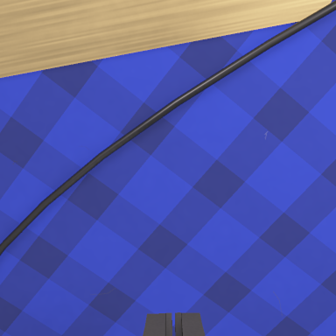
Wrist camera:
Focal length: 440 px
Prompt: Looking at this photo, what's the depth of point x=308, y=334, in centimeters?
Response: 24.2 centimeters

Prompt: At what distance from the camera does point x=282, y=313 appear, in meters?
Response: 0.238 meters

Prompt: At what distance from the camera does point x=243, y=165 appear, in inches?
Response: 8.3 inches

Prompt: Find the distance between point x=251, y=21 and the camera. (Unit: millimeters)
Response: 188 millimeters

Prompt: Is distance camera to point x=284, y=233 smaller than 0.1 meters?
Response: no

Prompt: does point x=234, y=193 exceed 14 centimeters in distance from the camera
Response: yes

